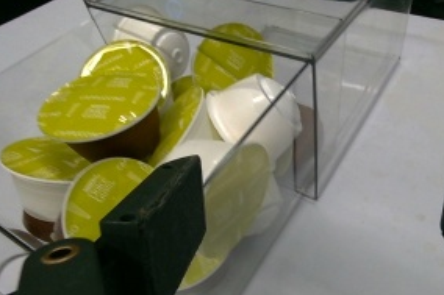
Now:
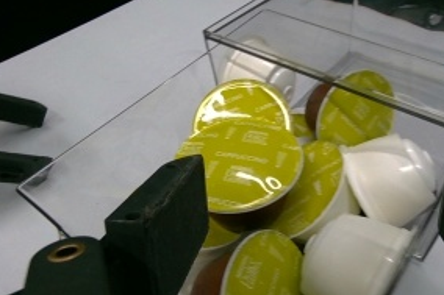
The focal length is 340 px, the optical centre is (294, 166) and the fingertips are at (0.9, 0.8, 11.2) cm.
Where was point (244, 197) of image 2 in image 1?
[98, 128]
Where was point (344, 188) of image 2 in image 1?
[206, 121]
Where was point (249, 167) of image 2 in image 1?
[107, 105]
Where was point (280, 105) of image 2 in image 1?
[158, 61]
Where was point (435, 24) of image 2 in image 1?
out of view
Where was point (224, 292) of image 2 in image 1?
[67, 200]
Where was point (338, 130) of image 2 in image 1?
[215, 80]
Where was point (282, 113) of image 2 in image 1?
[160, 67]
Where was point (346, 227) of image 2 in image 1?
[195, 148]
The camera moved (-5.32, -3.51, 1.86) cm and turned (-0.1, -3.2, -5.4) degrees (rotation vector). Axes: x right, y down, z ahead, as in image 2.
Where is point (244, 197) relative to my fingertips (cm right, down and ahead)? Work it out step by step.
Match in image 1: (98, 128)
Lens distortion: small
Corrected for the turn = (98, 128) rotated by (0.1, 3.2, 5.4) degrees = (127, 112)
Shift in x = 127 - 244 = -117 px
Pixels from centre = 127 - 294 = -167 px
Depth = (focal length * move right - pixels from centre * move ahead) / shift = (340 * (-5.32) - (-167) * 1.86) / (-117) = (-1808.8 - (-310.62)) / (-117) = -1498.18 / (-117) = 12.8 cm
Right of the camera = (x - centre x) * depth / focal length = (244 - 294) * 12.8 / 340 = -1.9 cm
Down from the camera = (y - centre y) * depth / focal length = (197 - 166) * 12.8 / 340 = 1.2 cm
Offset = (right, down, depth) - fingertips = (-1.9, 1.2, 12.8) - (0.9, 0.8, 11.2) = (-2.8, 0.4, 1.6) cm
Between the fingers? maybe
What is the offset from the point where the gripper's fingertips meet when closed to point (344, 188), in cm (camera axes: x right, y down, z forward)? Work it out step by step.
Match in image 1: (206, 121)
Lens distortion: small
Corrected for the turn = (206, 121) rotated by (0.1, 3.2, 5.4) degrees = (231, 114)
Shift in x = 231 - 344 = -113 px
Pixels from centre = 231 - 294 = -63 px
Depth = (focal length * move right - pixels from centre * move ahead) / shift = (340 * (-5.32) - (-63) * 1.86) / (-113) = (-1808.8 - (-117.18)) / (-113) = -1691.62 / (-113) = 15.0 cm
Right of the camera = (x - centre x) * depth / focal length = (344 - 294) * 15.0 / 340 = 2.2 cm
Down from the camera = (y - centre y) * depth / focal length = (188 - 166) * 15.0 / 340 = 1.0 cm
Offset = (right, down, depth) - fingertips = (2.2, 1.0, 15.0) - (0.9, 0.8, 11.2) = (1.3, 0.2, 3.8) cm
Between the fingers? no
